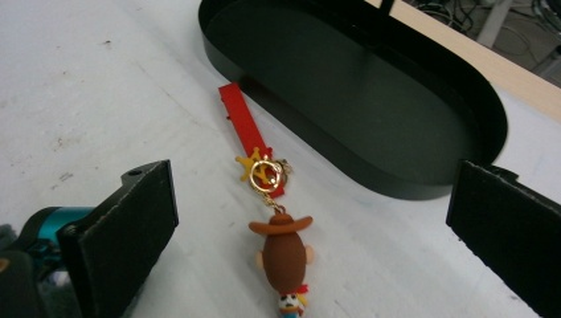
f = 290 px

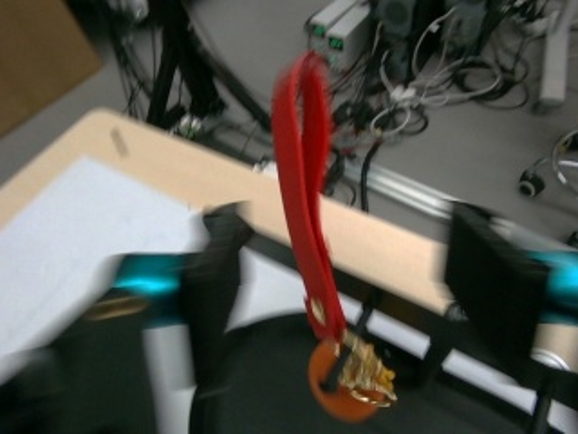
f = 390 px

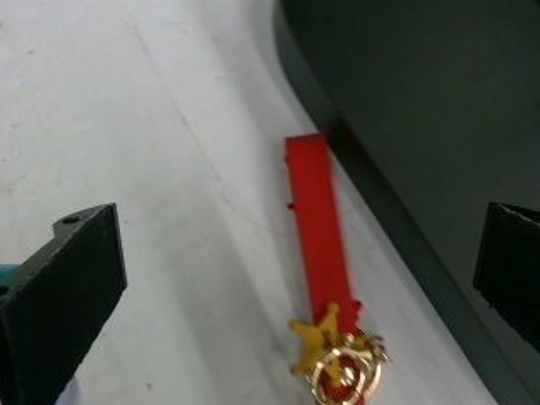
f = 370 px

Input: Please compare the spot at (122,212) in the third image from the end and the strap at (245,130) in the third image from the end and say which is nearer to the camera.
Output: spot at (122,212) in the third image from the end
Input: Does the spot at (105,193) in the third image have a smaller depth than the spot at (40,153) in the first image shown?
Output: yes
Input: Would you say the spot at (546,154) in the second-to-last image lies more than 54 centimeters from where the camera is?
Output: yes
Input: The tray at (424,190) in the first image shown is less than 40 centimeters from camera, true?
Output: yes
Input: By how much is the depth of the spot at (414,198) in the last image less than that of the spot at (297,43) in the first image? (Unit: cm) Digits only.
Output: 13.1
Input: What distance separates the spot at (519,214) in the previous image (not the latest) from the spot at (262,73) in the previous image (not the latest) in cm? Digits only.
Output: 111.4
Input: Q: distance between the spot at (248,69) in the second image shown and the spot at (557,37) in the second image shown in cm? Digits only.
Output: 117.1
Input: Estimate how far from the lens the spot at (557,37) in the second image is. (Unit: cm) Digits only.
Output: 135.6
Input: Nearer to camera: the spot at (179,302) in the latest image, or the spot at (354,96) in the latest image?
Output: spot at (179,302) in the latest image
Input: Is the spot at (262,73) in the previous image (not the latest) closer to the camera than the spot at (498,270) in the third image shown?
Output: no
